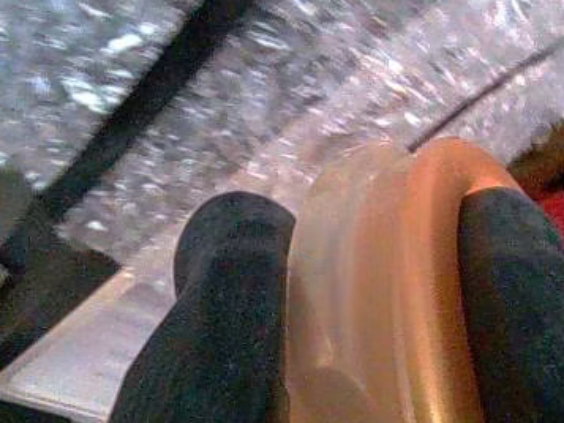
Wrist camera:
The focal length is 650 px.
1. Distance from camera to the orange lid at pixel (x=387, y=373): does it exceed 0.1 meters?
No
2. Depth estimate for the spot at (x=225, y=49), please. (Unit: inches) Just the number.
6.7
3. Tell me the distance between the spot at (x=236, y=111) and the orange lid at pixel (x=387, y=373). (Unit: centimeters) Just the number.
12.5
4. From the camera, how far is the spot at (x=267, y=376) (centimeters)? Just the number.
6.3
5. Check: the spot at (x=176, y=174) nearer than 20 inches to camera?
Yes
